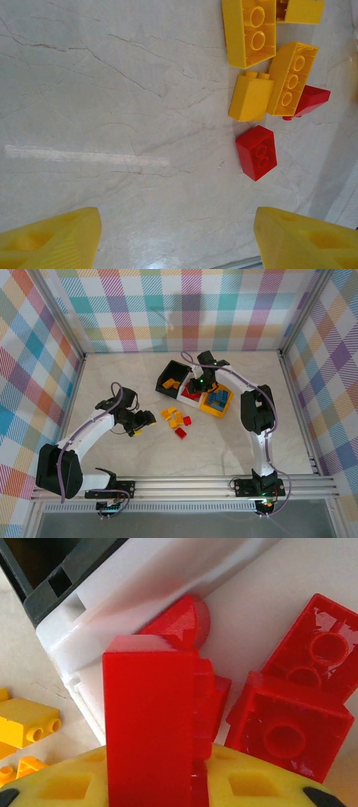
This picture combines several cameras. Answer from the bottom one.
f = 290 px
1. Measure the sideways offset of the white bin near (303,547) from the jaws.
That's 6.6 cm to the right.
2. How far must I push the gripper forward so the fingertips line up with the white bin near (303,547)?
Estimated 6.8 cm.
